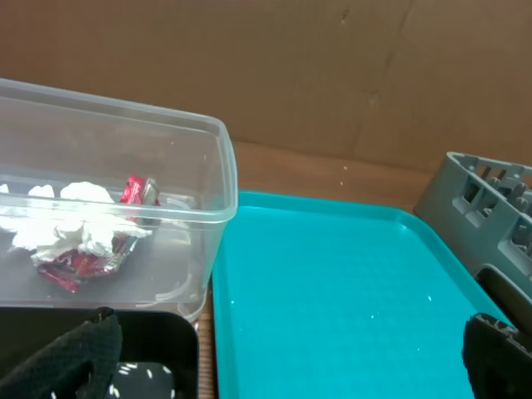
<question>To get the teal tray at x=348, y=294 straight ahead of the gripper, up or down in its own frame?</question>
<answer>Down</answer>
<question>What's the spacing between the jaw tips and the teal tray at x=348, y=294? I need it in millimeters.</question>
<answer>Roughly 278 millimeters</answer>
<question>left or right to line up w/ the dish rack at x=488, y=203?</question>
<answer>Right</answer>
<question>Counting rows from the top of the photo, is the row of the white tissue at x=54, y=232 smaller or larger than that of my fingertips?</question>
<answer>Smaller</answer>
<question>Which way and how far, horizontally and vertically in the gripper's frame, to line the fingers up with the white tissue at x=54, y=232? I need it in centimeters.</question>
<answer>14.6 centimeters left, 4.2 centimeters down</answer>
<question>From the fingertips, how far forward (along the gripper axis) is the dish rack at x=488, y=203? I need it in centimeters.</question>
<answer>Roughly 33.4 centimeters</answer>
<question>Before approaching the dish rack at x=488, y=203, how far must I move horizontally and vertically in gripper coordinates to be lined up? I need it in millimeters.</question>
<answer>246 millimeters right, 130 millimeters down</answer>
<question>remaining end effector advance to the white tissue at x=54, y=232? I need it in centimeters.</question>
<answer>Roughly 11.7 centimeters</answer>
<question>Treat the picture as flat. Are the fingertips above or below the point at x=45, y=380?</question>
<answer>Above</answer>
